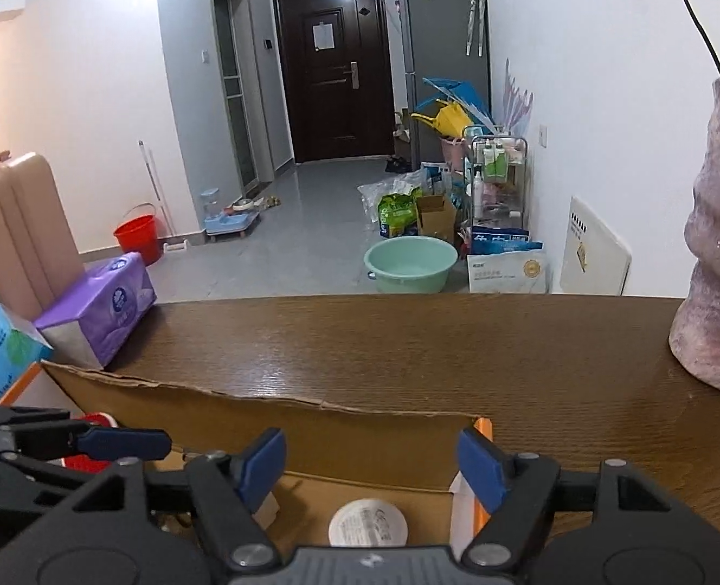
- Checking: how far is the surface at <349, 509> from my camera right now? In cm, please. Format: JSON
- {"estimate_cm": 19}
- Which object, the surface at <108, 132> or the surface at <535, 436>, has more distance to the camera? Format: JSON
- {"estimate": "surface at <108, 132>"}
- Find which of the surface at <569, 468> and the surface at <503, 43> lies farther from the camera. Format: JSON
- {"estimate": "surface at <503, 43>"}
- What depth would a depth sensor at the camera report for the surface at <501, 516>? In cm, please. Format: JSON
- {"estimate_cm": 6}
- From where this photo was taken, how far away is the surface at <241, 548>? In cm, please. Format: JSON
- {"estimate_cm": 5}
